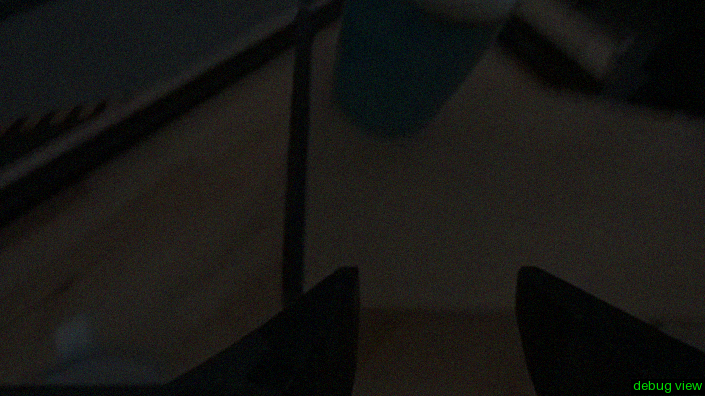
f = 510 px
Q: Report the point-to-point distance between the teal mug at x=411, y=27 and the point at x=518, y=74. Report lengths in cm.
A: Approx. 44.5 centimetres
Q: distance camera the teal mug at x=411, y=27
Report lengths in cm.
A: Approx. 25.7 centimetres
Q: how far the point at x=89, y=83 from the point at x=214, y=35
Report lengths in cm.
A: Approx. 40.8 centimetres
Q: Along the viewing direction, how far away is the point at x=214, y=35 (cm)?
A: Approx. 166.6 centimetres
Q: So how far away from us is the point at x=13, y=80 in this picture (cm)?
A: Approx. 139.3 centimetres
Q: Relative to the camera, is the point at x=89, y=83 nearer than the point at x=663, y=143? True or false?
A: False
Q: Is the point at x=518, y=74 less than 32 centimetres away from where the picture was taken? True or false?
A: False
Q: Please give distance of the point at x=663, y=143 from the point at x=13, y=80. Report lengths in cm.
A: Approx. 152.6 centimetres
